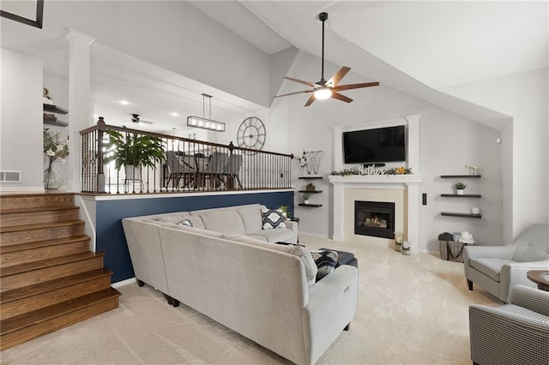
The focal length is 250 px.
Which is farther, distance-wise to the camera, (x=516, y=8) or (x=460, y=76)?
(x=460, y=76)

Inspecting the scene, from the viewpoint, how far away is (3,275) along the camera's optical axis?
2.47 meters

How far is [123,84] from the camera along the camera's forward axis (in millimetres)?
5531

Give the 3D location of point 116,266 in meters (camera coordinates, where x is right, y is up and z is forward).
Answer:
(-2.16, -1.14, 3.40)

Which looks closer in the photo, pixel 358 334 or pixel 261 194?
pixel 358 334

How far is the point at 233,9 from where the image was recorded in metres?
5.39

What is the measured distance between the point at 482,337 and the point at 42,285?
402 cm

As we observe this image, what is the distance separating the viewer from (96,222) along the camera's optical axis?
322 centimetres

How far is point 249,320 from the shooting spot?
6.57 ft

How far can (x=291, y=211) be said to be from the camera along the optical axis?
6914 millimetres

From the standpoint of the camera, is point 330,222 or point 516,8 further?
point 330,222

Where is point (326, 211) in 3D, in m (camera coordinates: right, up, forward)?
(1.34, -0.74, 6.46)

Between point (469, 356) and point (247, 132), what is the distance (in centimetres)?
711

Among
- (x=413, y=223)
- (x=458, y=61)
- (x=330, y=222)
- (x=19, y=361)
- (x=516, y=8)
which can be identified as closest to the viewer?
(x=19, y=361)

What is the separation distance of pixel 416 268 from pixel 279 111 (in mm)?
5209

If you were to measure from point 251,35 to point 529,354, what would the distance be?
283 inches

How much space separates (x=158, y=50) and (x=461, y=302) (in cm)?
617

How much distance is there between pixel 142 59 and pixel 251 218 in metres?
3.52

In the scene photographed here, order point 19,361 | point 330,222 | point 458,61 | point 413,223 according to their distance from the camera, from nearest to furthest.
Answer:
point 19,361 < point 458,61 < point 413,223 < point 330,222

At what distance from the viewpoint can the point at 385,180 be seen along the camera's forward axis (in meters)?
5.39

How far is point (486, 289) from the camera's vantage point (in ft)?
9.61

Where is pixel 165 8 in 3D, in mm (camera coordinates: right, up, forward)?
(-2113, 3372, 4812)

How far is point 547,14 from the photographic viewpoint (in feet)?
9.10
